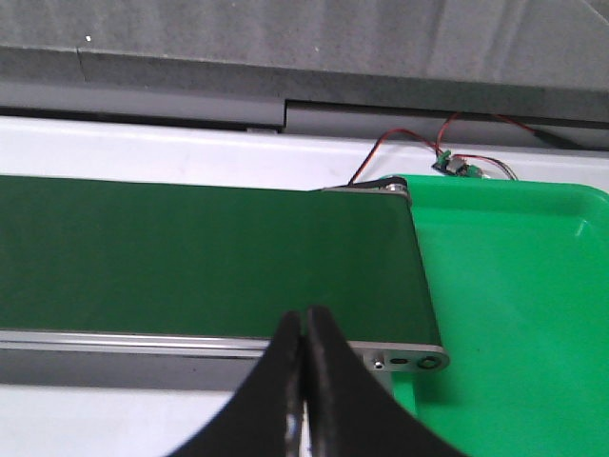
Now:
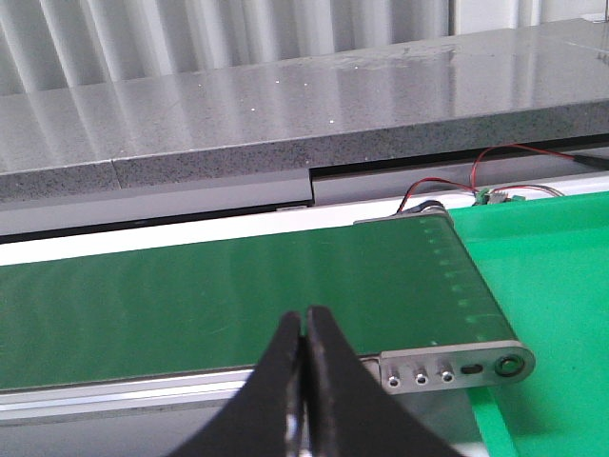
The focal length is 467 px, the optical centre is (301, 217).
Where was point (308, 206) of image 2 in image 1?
[279, 131]
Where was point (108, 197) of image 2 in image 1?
[68, 85]
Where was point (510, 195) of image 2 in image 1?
[468, 163]
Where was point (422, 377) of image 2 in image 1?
hidden
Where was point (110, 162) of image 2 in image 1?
[76, 52]
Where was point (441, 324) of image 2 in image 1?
[383, 318]
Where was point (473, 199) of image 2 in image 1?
[434, 158]
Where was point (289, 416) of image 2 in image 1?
on the gripper
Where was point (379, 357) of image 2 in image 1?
hidden
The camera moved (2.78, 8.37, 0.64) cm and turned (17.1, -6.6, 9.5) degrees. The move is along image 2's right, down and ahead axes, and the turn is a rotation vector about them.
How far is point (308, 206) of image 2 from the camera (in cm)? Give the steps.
Same point in image 1: (279, 131)
Lens distortion: small
Without the rotation = (279, 131) rotated by (-17.1, 6.6, -9.5) degrees = (331, 271)
Parallax in y = 271 - 206 = 65 px
Pixels from centre = 271 - 217 = 54 px
Depth = (focal length × move down - pixels from centre × move ahead) / parallax = (467 × 8.37 - 54 × 0.64) / 65 = (3908.79 - 34.56) / 65 = 3874.23 / 65 = 59.6 cm
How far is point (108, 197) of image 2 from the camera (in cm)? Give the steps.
Same point in image 1: (68, 85)
Lens distortion: small
Without the rotation = (68, 85) rotated by (-17.1, 6.6, -9.5) degrees = (131, 263)
Parallax in y = 263 - 197 = 66 px
Pixels from centre = 263 - 217 = 46 px
Depth = (focal length × move down - pixels from centre × move ahead) / parallax = (467 × 8.37 - 46 × 0.64) / 66 = (3908.79 - 29.44) / 66 = 3879.35 / 66 = 58.8 cm
